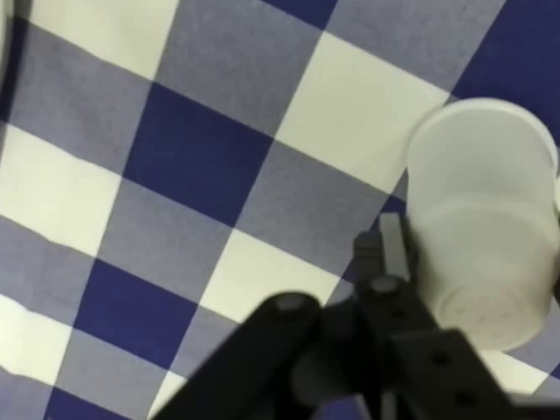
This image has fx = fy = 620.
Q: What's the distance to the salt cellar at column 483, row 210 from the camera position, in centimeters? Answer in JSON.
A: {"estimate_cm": 14.5}
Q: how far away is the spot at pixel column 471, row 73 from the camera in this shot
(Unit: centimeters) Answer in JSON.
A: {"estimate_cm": 18.2}
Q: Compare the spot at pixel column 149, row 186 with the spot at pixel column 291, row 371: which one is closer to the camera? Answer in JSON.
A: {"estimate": "spot at pixel column 291, row 371"}
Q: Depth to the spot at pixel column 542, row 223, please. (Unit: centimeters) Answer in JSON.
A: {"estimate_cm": 14.4}
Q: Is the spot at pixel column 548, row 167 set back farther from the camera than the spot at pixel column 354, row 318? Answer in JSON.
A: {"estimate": true}
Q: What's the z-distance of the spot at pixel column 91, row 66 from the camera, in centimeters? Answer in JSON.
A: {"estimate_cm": 21.7}
